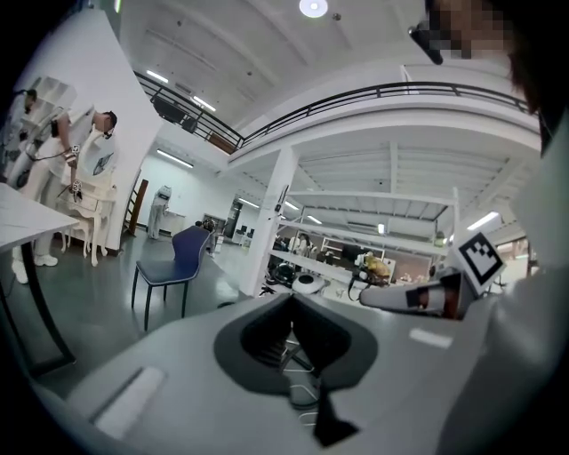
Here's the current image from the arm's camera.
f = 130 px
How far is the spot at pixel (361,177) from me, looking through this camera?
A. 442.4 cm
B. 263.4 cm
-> B
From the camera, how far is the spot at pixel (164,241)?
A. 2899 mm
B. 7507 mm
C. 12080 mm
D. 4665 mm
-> A
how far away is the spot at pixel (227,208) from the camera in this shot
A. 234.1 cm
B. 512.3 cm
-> B
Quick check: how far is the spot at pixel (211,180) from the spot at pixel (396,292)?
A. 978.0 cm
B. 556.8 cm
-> B
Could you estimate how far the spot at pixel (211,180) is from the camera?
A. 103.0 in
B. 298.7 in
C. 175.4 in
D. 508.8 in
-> C
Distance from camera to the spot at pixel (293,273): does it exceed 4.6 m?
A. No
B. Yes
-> A
